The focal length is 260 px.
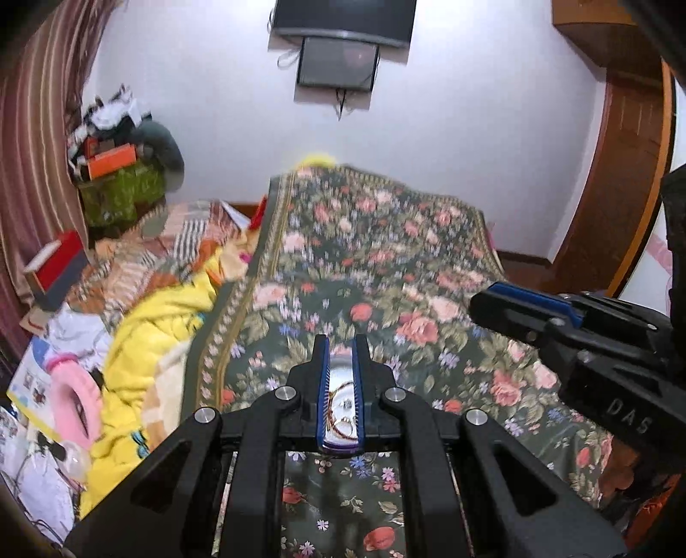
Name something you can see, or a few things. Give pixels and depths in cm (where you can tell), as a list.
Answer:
- yellow blanket (142, 343): 29.8 cm
- small white dish (340, 379): 25.6 cm
- red box (56, 262)
- floral bedspread (386, 257): 55.1 cm
- wooden door (621, 171)

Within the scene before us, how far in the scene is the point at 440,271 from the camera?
518 mm

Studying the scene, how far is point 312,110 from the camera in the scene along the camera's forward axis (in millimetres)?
1213

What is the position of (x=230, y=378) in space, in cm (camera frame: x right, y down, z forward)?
(-11.9, 10.7, 24.4)

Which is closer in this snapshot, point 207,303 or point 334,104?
point 207,303

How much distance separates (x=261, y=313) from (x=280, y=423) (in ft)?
0.878

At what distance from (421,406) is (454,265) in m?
0.684

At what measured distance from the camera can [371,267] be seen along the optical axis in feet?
1.705

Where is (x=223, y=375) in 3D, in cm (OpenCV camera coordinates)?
(-13.0, 10.6, 24.7)

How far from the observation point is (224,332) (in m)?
0.297

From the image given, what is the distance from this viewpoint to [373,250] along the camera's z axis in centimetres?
60.3

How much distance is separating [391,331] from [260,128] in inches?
54.61

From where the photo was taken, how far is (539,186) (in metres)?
1.492

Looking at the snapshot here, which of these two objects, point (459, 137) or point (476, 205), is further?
point (476, 205)

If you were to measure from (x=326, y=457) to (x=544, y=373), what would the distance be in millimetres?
309

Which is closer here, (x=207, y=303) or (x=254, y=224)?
(x=207, y=303)

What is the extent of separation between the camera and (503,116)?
47.64 inches

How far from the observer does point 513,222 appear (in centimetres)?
168.6
